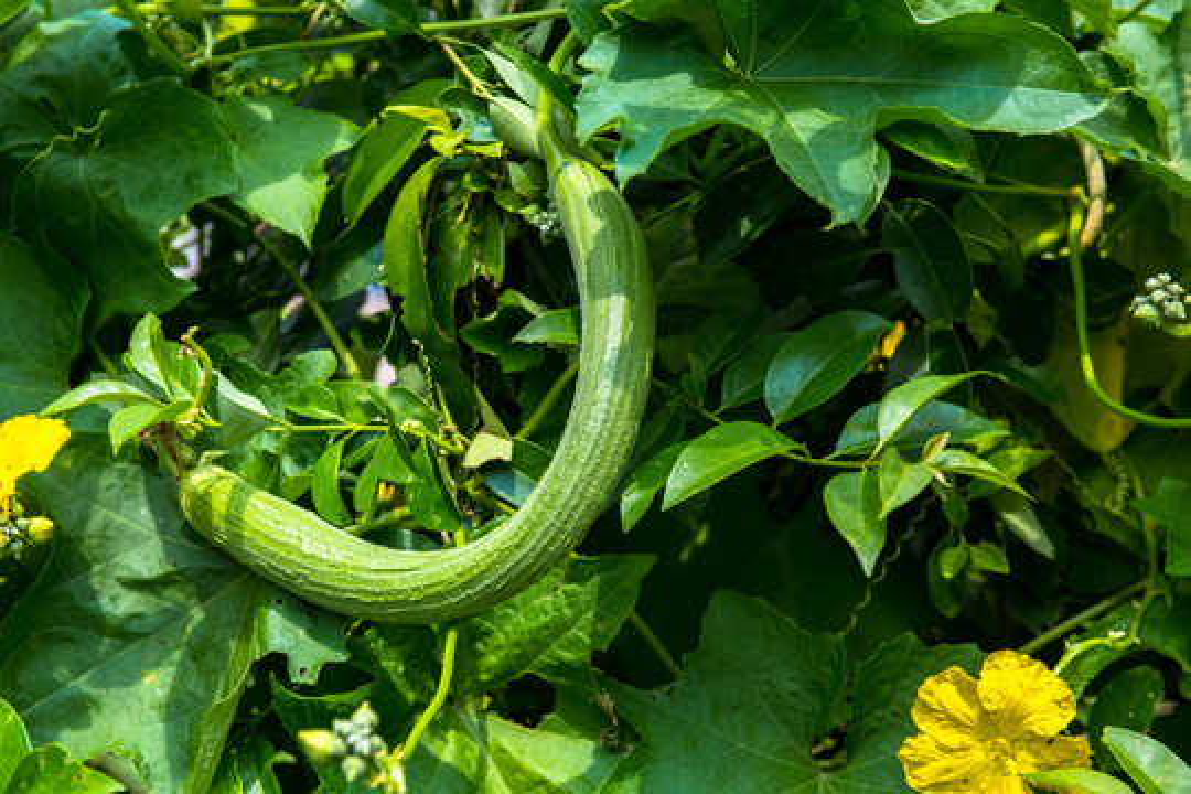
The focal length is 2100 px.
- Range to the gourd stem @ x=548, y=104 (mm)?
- The depth is 1081 mm.
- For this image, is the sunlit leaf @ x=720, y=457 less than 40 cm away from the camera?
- No
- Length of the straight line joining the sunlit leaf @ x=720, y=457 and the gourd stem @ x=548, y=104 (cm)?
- 21.0 cm or so.
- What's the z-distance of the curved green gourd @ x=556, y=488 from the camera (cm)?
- Roughly 99.4 cm from the viewpoint.
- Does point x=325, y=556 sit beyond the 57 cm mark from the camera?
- Yes
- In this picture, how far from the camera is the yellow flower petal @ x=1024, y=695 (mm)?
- The depth is 1019 mm.
